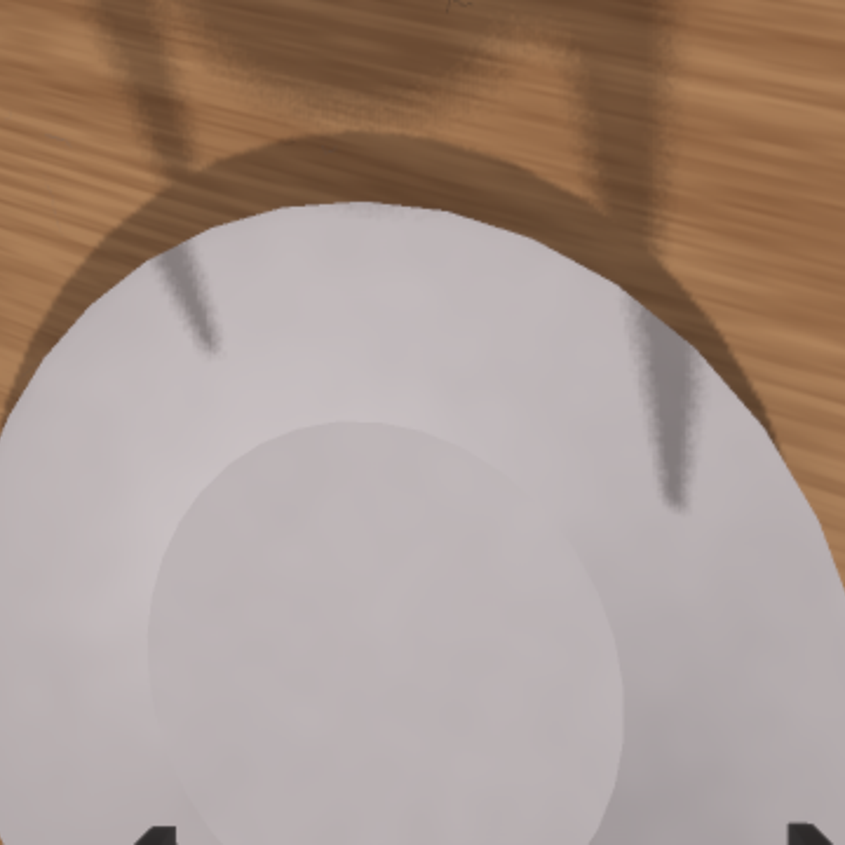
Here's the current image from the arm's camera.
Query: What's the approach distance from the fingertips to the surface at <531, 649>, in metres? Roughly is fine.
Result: 0.06
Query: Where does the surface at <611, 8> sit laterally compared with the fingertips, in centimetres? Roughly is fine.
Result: right by 2
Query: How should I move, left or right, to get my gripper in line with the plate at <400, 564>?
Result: left
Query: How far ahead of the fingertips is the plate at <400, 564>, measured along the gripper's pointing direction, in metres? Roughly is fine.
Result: 0.06
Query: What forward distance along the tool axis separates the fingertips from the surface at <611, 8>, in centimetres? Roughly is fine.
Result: 6
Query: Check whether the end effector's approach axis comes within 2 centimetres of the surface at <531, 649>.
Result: Yes.
